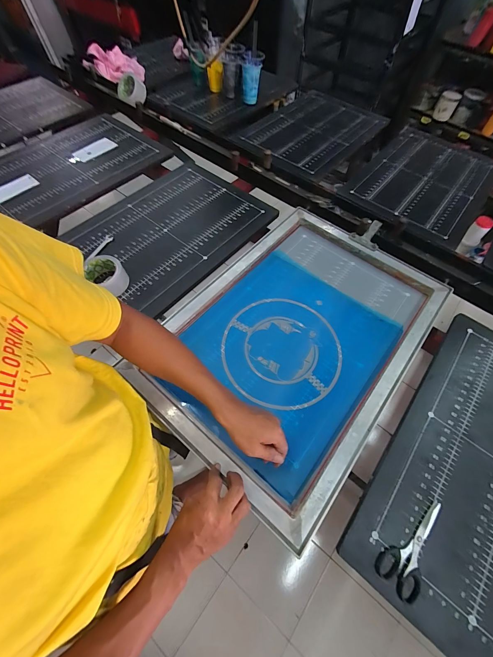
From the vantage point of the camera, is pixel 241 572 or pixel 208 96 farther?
pixel 208 96

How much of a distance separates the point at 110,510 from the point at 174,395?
0.27 m

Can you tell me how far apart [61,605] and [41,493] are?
3.40 inches

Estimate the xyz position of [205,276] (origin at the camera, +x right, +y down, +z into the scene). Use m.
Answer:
(-0.105, -0.137, 0.663)

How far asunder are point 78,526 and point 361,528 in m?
0.42

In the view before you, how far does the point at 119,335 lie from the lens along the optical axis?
0.40 metres

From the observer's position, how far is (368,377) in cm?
52.1

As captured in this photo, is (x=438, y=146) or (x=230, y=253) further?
(x=438, y=146)

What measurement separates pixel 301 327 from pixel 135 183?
3.132 feet

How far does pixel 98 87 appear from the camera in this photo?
1218 millimetres

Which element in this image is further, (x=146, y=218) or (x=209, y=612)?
(x=209, y=612)

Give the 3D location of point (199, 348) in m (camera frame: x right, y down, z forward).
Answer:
(-0.101, 0.044, 0.566)

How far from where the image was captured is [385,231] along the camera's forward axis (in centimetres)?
72.0

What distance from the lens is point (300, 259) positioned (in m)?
0.70

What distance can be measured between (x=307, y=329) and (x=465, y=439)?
37.5 centimetres

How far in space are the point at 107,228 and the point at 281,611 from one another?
1.56m

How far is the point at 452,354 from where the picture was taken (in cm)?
56.5

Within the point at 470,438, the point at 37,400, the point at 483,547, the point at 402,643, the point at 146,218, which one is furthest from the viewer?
the point at 402,643

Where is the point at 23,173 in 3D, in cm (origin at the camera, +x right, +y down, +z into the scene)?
(-76.2, -53.3, 89.9)

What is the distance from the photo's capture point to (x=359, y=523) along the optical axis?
1.376ft

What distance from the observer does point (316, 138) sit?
3.363 ft

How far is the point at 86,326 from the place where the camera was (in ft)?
1.03

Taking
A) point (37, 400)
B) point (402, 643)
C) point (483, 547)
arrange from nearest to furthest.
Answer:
1. point (37, 400)
2. point (483, 547)
3. point (402, 643)
